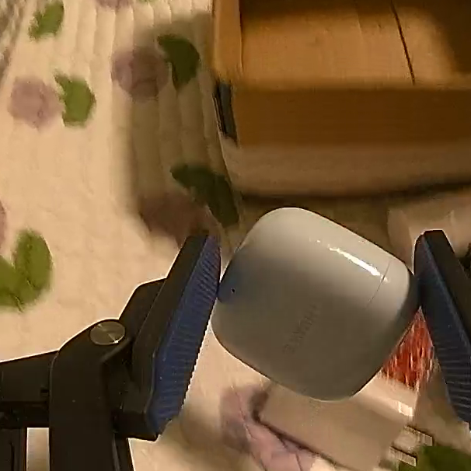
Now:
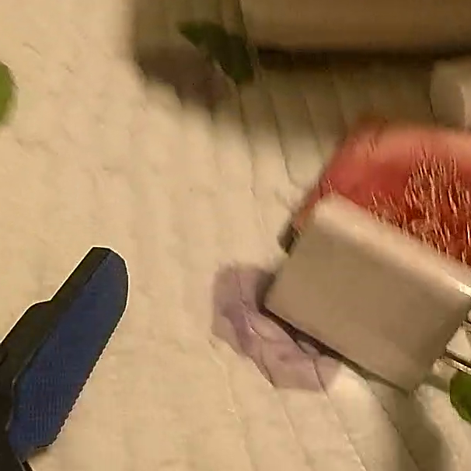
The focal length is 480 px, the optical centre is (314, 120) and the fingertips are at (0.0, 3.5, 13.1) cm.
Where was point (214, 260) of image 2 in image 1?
[219, 384]
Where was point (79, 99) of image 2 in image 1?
[99, 258]
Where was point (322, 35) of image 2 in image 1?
[295, 186]
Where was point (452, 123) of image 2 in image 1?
[403, 257]
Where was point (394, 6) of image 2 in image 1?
[353, 167]
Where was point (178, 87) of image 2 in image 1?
[176, 237]
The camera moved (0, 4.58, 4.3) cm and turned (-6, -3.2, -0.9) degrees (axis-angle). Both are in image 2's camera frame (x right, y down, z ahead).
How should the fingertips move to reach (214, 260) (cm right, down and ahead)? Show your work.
Same point in image 1: (219, 384)
Lens distortion: too large to triangulate
Estimated depth ≈ 14.6 cm
Right of the camera ≈ -3.2 cm
Down from the camera ≈ 4.5 cm
Offset = (right, down, depth) - fingertips = (-3.2, 4.5, 14.6) - (0.0, 3.5, 13.1) = (-3.2, 1.0, 1.5) cm
Would the fingertips close on that exact spot? maybe
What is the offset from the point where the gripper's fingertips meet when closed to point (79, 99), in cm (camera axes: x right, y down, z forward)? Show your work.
Same point in image 1: (99, 258)
Lens distortion: too large to triangulate
Estimated depth ≈ 15.6 cm
Right of the camera ≈ -8.4 cm
Down from the camera ≈ -0.8 cm
Offset = (right, down, depth) - fingertips = (-8.4, -0.8, 15.6) - (0.0, 3.5, 13.1) = (-8.4, -4.3, 2.5) cm
Would the fingertips close on that exact spot? no
